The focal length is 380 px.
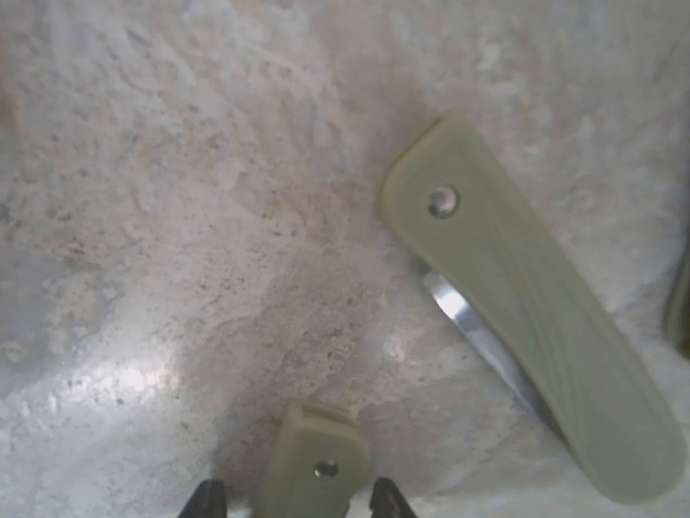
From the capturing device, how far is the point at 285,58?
0.234ft

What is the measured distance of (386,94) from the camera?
0.076 meters

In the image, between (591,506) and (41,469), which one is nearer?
(41,469)

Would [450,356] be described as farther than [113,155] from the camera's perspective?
Yes

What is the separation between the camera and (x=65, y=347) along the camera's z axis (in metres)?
0.078

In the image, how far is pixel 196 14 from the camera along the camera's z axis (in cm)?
6.7

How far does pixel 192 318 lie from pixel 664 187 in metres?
0.105

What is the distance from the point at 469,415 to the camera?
0.323 ft

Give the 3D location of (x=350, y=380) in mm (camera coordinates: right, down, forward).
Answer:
(1, 27, 91)

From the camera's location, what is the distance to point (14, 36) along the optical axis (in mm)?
62

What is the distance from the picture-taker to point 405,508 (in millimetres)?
82

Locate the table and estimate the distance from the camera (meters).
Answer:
(122, 214), 0.073 meters

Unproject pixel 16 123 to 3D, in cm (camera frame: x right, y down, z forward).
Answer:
(-6.3, -2.4, 6.6)

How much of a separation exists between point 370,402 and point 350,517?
0.034 meters

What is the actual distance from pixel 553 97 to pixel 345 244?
0.048 metres

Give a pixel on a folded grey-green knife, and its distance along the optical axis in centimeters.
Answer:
(300, 513), 9.0 centimeters

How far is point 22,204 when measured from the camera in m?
0.069

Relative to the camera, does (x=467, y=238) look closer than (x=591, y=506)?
Yes
